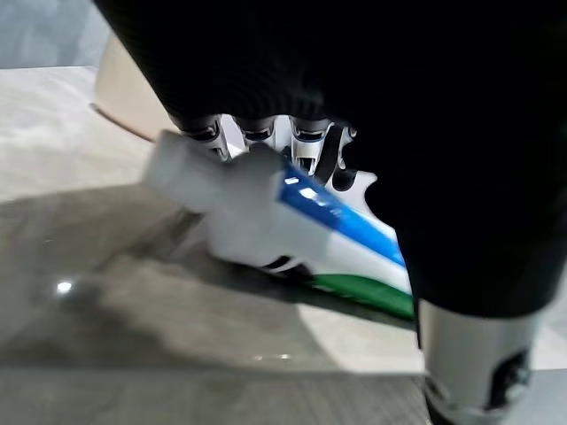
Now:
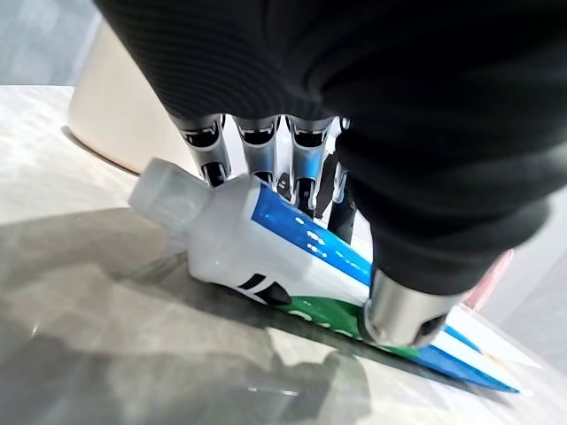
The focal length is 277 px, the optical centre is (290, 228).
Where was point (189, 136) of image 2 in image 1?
on the gripper
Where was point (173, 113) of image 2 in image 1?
on the gripper
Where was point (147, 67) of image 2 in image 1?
on the gripper
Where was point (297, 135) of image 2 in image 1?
on the gripper
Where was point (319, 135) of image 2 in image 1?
on the gripper
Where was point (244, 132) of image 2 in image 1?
on the gripper
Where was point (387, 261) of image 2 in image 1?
on the gripper
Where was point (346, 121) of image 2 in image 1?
on the gripper
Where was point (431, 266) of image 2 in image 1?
on the gripper
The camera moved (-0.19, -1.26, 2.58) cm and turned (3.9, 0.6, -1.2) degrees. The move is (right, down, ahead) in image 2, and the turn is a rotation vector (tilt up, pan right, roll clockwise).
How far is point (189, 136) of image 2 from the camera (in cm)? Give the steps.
Same point in image 1: it moves with the camera, so can't triangulate
Depth by eye ≈ 14.4 cm
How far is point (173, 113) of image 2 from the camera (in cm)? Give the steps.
Same point in image 1: it moves with the camera, so can't triangulate
Depth by eye ≈ 10.9 cm
